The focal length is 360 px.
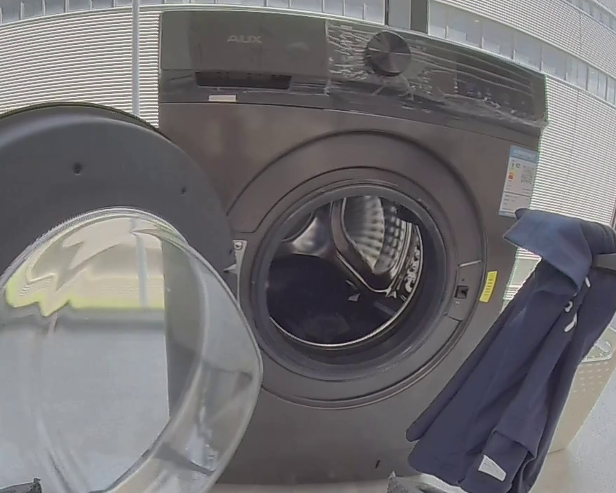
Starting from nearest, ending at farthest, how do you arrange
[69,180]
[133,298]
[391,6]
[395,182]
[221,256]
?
[69,180] → [133,298] → [221,256] → [395,182] → [391,6]

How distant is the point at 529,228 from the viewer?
36.1 centimetres

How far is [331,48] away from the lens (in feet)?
1.485

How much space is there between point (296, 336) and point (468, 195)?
1.291 ft

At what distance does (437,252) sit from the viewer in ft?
1.900

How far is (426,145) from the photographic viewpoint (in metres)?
0.520

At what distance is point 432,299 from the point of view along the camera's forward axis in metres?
0.606

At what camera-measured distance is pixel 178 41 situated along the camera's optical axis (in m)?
0.409

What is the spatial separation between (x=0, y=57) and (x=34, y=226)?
4.158 ft

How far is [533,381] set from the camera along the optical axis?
354mm

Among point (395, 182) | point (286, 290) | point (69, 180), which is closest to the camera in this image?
point (69, 180)

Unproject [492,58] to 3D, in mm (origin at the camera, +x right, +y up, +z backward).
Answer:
(282, 278, -512)

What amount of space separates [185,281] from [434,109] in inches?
16.05

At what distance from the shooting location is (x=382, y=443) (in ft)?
2.222

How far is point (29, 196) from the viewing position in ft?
0.615

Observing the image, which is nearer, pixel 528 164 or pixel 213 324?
pixel 213 324

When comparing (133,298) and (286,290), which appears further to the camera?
(286,290)

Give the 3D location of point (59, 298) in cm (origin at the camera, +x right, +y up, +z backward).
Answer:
(-16.9, -3.2, -20.9)

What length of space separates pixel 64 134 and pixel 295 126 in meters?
0.312

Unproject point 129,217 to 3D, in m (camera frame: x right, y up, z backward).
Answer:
(-0.145, 0.028, -0.277)

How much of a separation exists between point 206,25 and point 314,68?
0.143 metres

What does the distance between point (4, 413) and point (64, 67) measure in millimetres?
1242

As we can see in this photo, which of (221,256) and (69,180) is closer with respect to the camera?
(69,180)
